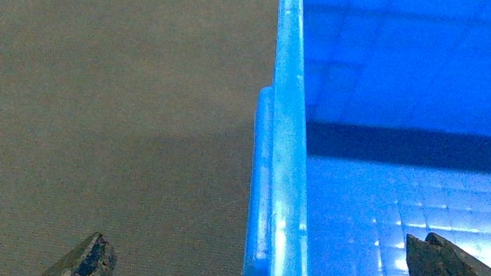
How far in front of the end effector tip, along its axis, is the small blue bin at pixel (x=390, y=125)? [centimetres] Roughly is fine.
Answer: 27 centimetres.
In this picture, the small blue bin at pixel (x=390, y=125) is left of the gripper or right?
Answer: Right.
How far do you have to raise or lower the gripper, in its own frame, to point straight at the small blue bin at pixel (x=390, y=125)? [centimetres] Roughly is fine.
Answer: Down 9 centimetres.
